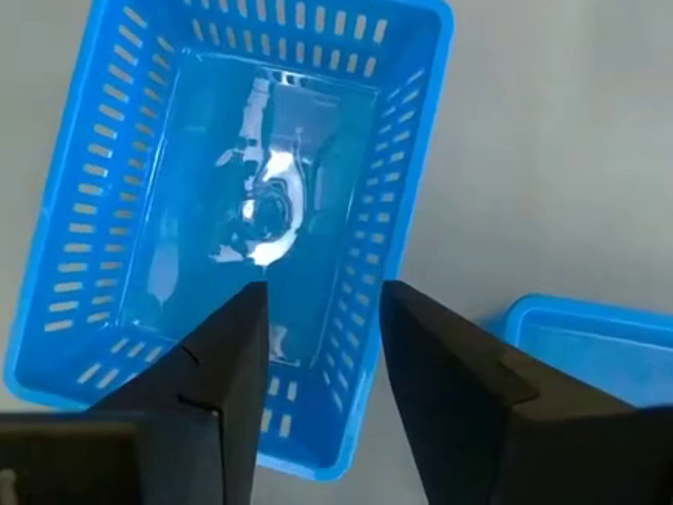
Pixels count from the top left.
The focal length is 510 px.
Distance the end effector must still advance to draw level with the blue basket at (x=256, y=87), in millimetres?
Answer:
121 mm
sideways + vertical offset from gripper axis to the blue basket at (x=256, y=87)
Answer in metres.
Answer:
left 0.025 m, then up 0.035 m
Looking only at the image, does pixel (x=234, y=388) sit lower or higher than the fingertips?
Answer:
lower
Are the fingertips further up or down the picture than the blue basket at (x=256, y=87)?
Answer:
down
